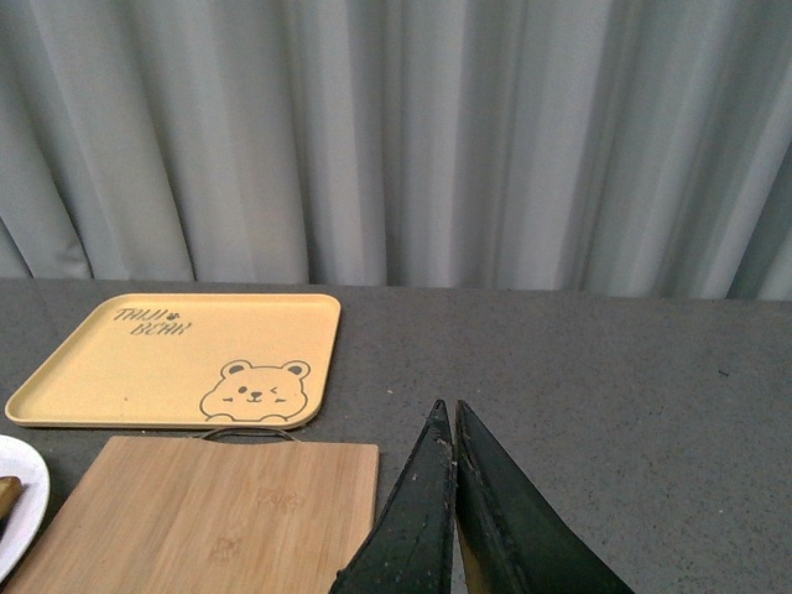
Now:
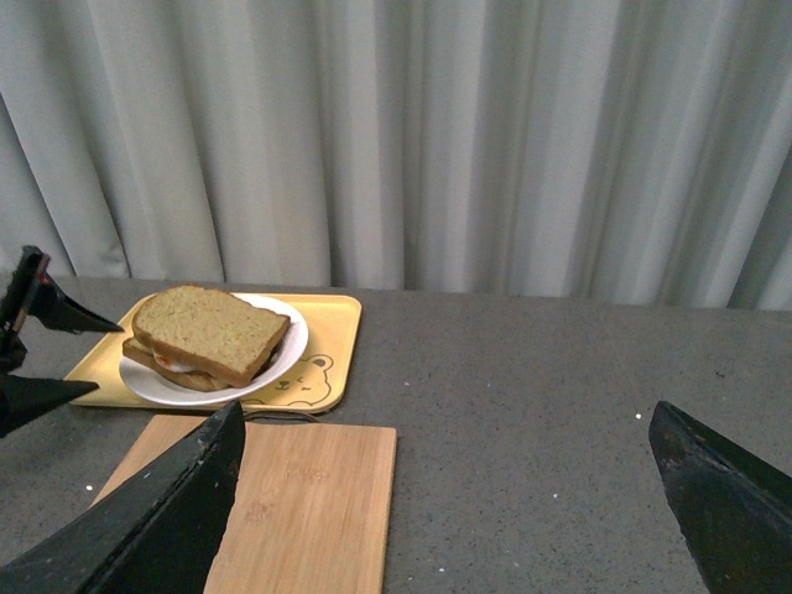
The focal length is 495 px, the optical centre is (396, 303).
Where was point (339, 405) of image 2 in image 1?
[317, 418]
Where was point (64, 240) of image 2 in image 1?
[16, 240]
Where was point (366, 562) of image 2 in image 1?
out of view
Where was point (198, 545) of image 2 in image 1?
on the gripper
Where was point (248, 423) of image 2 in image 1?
[215, 444]
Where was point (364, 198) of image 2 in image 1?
[341, 189]
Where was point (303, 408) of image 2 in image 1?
[277, 424]
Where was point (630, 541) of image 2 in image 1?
[636, 568]
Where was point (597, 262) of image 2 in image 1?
[590, 253]
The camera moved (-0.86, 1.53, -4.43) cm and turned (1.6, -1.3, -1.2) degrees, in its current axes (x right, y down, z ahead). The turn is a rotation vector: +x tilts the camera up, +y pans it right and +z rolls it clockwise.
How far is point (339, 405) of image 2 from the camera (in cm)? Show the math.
In image 1: (317, 418)
Lens distortion: small
With the camera's turn undone = (317, 418) rotated by (-1.6, 1.3, 1.2) degrees = (325, 431)
Shift in y = 431 − 405 = 26 px
Pixels from centre = 431 − 303 = 128 px
Depth = (focal length × move down − pixels from centre × move ahead) ÷ shift = (495 × 1.53 − 128 × (-4.43)) ÷ 26 = (757.35 − (-567.04)) ÷ 26 = 1324.39 ÷ 26 = 50.9 cm
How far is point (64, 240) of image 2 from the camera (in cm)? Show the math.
In image 1: (16, 240)
Lens distortion: small
With the camera's turn undone = (16, 240) rotated by (-1.6, 1.3, 1.2) degrees = (36, 247)
Shift in x = 36 − 64 = -28 px
Pixels from centre = 36 − 396 = -360 px
Depth = (focal length × move right − pixels from centre × move ahead) ÷ shift = (495 × (-0.86) − (-360) × (-4.43)) ÷ (-28) = (-425.7 − 1594.8) ÷ (-28) = -2020.5 ÷ (-28) = 72.2 cm
